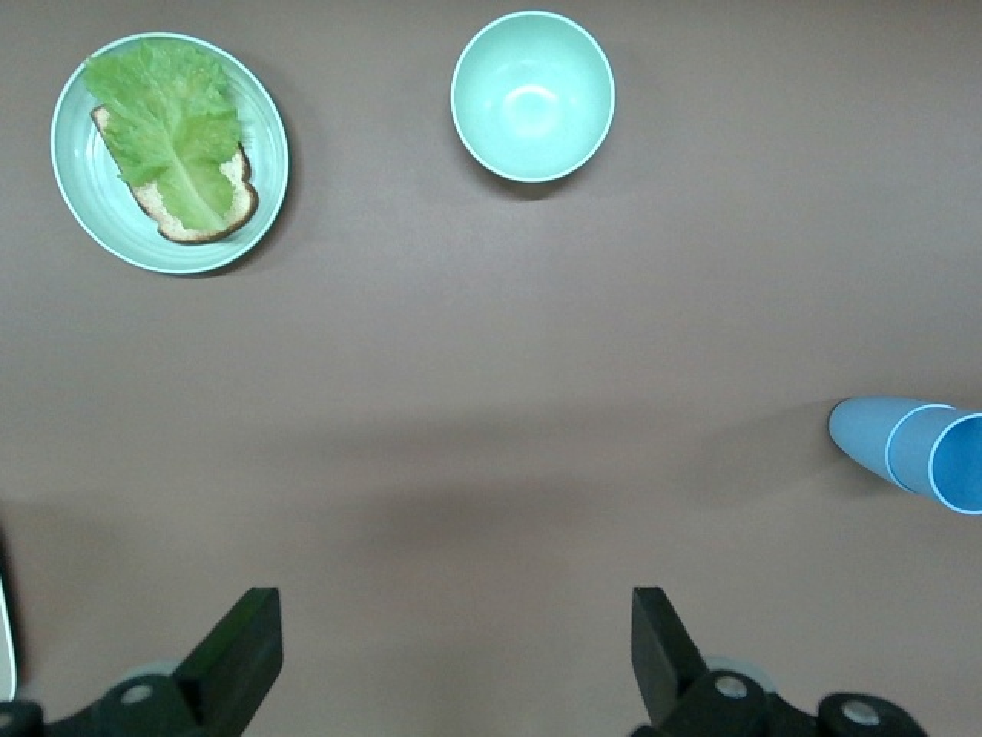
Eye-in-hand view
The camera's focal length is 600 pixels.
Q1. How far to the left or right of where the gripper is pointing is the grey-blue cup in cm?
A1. right: 33.9cm

